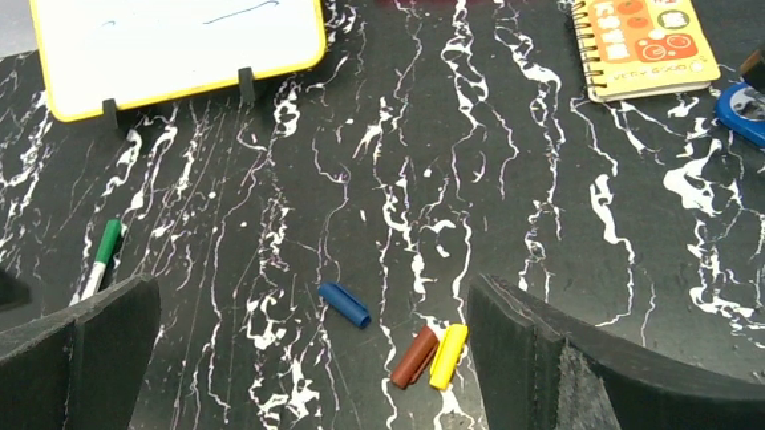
To center on the blue stapler, the arm must translate right.
In the gripper's forward direction, the gap from the tips to the blue cap measures 12 centimetres.
In this image, the depth of the blue stapler is roughly 34 centimetres.
